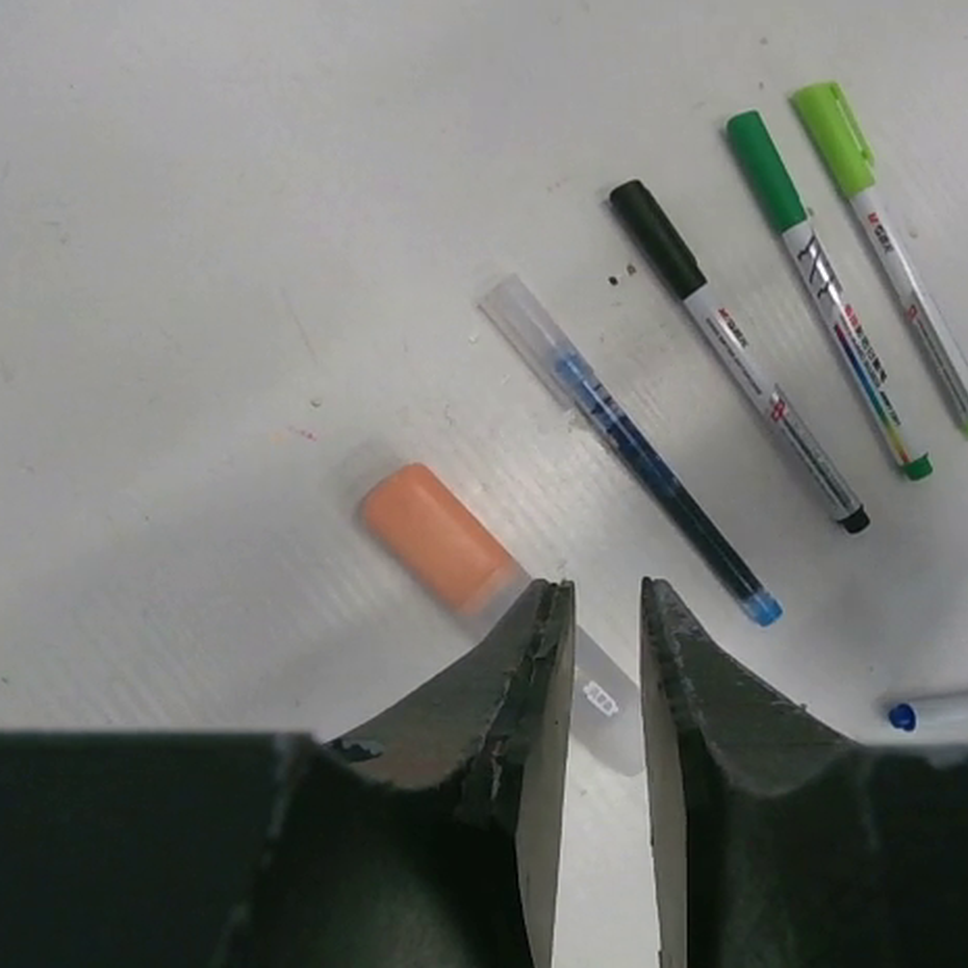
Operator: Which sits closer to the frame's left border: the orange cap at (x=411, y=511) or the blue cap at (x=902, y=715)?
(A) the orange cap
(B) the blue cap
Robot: (A)
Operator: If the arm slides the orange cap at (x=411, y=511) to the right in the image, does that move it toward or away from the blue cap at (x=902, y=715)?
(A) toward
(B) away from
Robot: (A)
